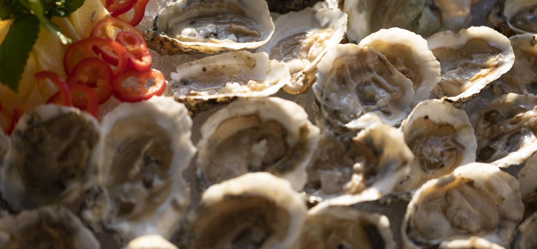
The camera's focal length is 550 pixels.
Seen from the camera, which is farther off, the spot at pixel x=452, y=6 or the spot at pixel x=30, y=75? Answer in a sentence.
The farther one is the spot at pixel x=452, y=6.
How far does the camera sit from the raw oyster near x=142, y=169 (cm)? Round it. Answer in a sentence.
The camera is 28 cm from the raw oyster near x=142, y=169.
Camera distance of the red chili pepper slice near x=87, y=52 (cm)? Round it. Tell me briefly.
32 cm.
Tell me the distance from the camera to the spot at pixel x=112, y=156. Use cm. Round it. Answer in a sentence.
That's 28 cm.
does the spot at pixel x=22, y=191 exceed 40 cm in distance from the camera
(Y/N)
N
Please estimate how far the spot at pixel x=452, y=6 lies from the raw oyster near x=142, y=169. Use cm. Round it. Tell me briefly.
25 cm
